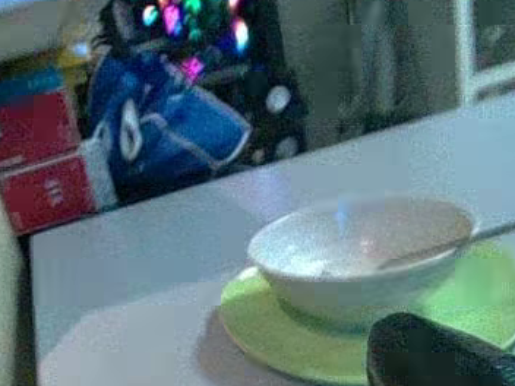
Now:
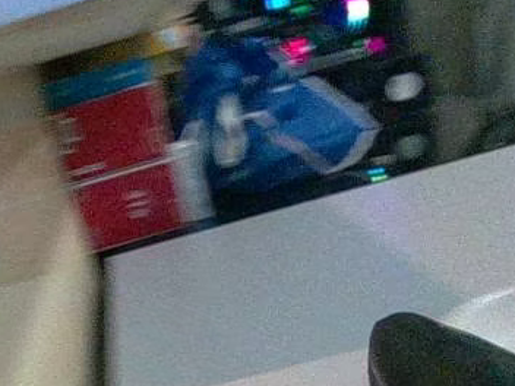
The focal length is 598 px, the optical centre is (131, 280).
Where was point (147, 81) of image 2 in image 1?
[58, 88]
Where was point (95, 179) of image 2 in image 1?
[17, 170]
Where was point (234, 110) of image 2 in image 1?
[132, 112]
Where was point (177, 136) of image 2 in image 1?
[87, 135]
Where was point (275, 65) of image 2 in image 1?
[169, 77]
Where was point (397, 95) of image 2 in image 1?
[273, 104]
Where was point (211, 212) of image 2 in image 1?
[116, 199]
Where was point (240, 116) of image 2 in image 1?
[137, 117]
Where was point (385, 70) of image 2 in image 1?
[262, 84]
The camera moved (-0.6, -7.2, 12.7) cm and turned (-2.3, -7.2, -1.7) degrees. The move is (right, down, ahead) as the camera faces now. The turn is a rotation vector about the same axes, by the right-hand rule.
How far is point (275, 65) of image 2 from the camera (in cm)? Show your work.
Same point in image 1: (169, 77)
Lens distortion: small
Without the rotation = (169, 77) rotated by (2.3, 7.2, 1.7) degrees = (253, 49)
Parallax in x = 253 - 275 = -22 px
Pixels from centre = 253 - 131 = 122 px
Depth = (focal length * move right - pixels from centre * move ahead) / parallax = (598 * (-0.6) - 122 * 12.7) / (-22) = (-358.8 - 1549.4) / (-22) = -1908.2 / (-22) = 86.7 cm
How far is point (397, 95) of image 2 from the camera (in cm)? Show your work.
Same point in image 1: (273, 104)
Lens distortion: small
Without the rotation = (273, 104) rotated by (2.3, 7.2, 1.7) degrees = (364, 76)
Parallax in x = 364 - 397 = -33 px
Pixels from centre = 364 - 131 = 233 px
Depth = (focal length * move right - pixels from centre * move ahead) / parallax = (598 * (-0.6) - 233 * 12.7) / (-33) = (-358.8 - 2959.1) / (-33) = -3317.9 / (-33) = 100.5 cm
